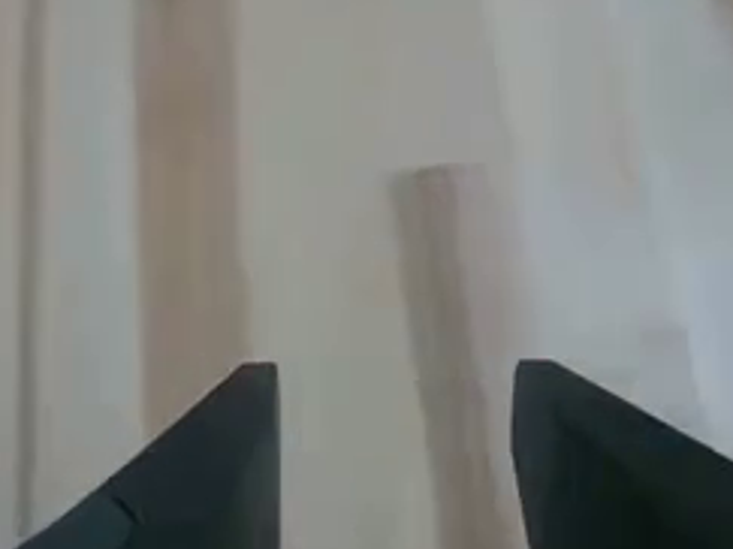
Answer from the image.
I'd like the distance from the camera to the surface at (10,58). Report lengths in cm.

37.3

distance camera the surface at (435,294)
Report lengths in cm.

33.4

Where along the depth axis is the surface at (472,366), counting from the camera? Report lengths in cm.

32.6

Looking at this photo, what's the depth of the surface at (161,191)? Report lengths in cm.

35.1

